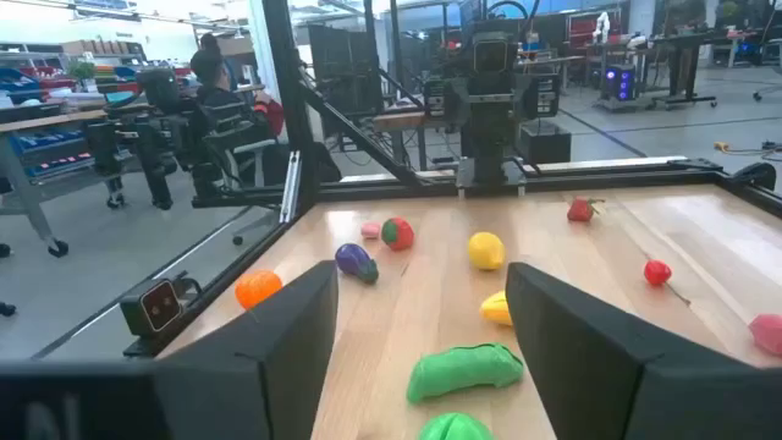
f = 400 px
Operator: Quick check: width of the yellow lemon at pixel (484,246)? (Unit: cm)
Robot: My estimate is 4.1 cm.
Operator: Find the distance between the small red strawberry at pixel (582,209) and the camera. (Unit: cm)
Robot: It's about 57.9 cm away.
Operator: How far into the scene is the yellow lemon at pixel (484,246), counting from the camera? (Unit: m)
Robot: It's roughly 0.470 m from the lens.
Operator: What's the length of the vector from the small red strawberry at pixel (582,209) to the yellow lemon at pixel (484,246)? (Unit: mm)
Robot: Close to 208 mm.
